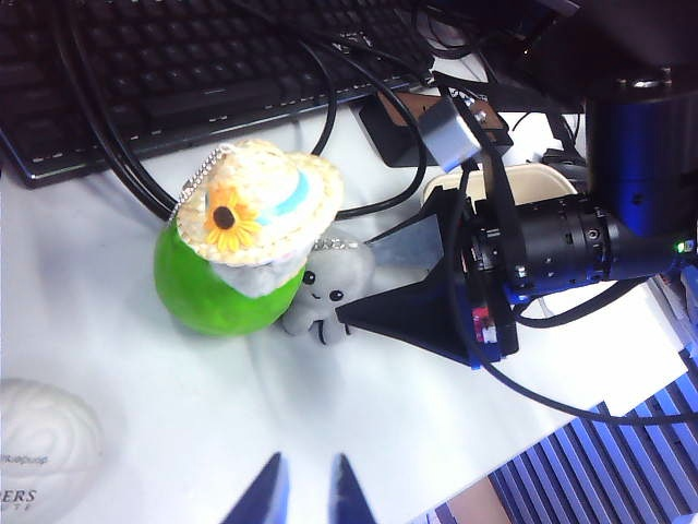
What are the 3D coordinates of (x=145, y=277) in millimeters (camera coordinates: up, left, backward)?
(-9, 125, -293)

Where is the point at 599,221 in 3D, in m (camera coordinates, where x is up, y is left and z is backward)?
(0.023, -0.131, -0.271)

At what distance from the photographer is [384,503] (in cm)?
30.6

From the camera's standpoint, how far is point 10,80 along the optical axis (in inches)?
10.66

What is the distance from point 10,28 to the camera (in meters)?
0.281

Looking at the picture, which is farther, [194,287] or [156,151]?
[156,151]

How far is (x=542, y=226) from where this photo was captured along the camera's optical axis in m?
0.275

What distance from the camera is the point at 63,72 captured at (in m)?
0.282

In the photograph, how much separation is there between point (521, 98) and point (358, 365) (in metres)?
0.546

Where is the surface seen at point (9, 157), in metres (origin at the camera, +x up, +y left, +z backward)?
(0.058, 0.192, -0.273)

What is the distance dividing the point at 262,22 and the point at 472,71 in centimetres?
39.9

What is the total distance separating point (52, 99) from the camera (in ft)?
0.919

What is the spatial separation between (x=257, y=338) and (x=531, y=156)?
0.505 meters

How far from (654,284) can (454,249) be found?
1.849 feet

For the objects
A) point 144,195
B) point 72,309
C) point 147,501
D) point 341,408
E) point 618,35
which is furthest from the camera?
point 618,35

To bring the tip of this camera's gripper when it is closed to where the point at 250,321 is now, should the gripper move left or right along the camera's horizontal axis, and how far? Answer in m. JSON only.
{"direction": "left", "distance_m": 0.049}

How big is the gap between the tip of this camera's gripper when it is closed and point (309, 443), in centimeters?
21.6

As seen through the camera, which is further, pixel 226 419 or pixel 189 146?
pixel 189 146

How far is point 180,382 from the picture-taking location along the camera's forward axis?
274mm

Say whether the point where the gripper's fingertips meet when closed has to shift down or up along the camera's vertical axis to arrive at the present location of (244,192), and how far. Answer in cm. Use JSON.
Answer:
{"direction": "up", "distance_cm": 6.3}

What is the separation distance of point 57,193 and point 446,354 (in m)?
0.240

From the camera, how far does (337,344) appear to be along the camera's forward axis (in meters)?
0.345

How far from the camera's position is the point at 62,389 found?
0.796ft

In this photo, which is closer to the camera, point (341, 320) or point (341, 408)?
point (341, 320)

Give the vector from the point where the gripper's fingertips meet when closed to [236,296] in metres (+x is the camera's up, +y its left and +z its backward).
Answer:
(0.021, 0.053, -0.159)

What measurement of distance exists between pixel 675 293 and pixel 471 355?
0.557m

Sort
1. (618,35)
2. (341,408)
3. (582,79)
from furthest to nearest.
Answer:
1. (582,79)
2. (618,35)
3. (341,408)
